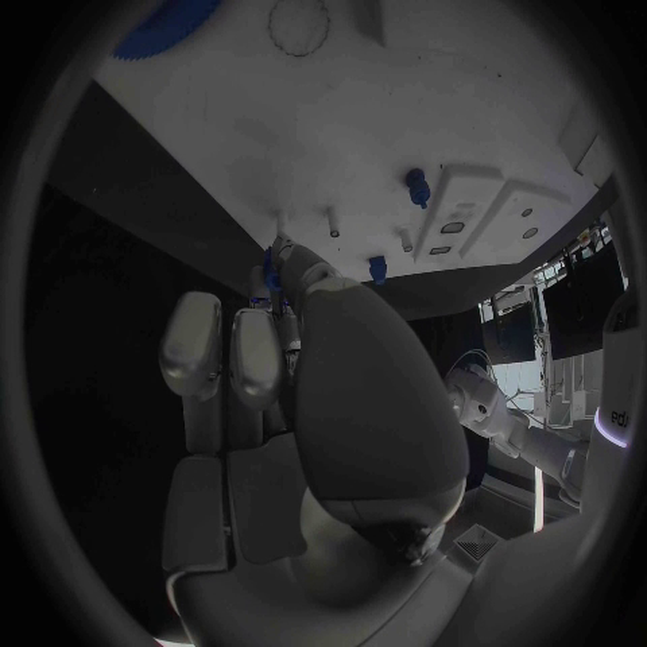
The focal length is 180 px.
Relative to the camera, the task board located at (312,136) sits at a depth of 77 millimeters.
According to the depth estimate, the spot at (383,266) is 195 millimeters from the camera.
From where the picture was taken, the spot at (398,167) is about 94 millimeters away.
